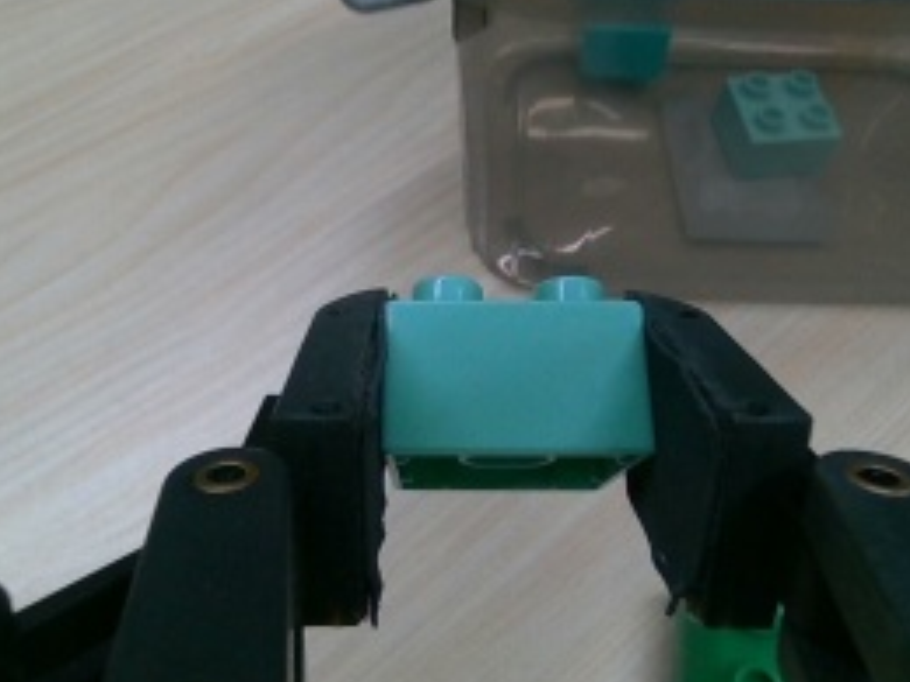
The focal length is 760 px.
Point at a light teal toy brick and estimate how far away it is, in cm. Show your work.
Location: (516, 407)
Endpoints: (518, 302), (518, 487)
Size in pixels = 487 - 302 = 185 px
Real size ≈ 2.5 cm
Depth = focal length * real size / size in pixels = 760 * 2.5 / 185 = 10.3 cm
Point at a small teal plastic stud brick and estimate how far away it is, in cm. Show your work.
Location: (778, 131)
Endpoints: (715, 124), (838, 124)
Size in pixels = 838 - 715 = 123 px
Real size ≈ 2.6 cm
Depth = focal length * real size / size in pixels = 760 * 2.6 / 123 = 16.1 cm
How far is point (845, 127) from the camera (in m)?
0.166
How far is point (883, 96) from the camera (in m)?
0.156
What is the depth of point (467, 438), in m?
0.093
